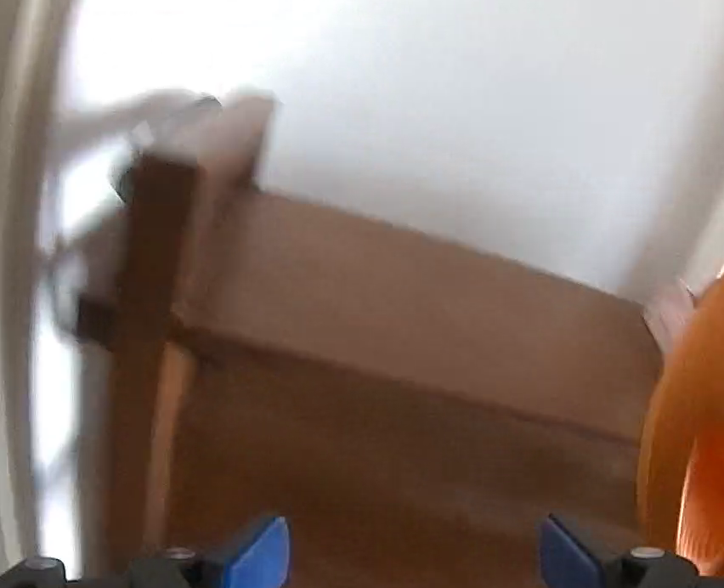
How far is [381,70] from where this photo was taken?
0.71 metres

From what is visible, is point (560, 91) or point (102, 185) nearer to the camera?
point (102, 185)

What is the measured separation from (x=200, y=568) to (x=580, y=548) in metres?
0.07

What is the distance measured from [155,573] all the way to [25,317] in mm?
368

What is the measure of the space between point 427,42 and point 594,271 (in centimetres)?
36.0

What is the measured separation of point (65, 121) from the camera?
1.247 feet

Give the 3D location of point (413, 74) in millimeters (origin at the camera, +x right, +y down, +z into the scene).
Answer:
(55, -256, 714)

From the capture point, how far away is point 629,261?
0.79 metres

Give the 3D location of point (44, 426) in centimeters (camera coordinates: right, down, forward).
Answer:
(-24.7, 9.3, 44.3)

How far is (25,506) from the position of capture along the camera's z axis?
0.44 metres

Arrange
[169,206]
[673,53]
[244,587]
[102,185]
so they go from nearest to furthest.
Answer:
1. [244,587]
2. [169,206]
3. [102,185]
4. [673,53]

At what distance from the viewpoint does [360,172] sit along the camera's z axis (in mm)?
757

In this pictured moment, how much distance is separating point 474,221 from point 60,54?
54.3cm

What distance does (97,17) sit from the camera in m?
0.37

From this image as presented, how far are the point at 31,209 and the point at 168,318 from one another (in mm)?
126

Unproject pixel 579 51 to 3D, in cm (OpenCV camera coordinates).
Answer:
(24.8, -29.5, 69.3)

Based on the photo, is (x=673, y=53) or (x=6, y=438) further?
(x=673, y=53)

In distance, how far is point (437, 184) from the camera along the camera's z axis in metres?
0.76

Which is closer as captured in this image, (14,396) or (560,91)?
(14,396)

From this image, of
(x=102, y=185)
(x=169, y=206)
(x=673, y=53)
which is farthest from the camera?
(x=673, y=53)

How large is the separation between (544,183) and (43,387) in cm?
59.4

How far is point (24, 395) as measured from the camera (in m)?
0.42

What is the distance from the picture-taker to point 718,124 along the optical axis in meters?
0.71
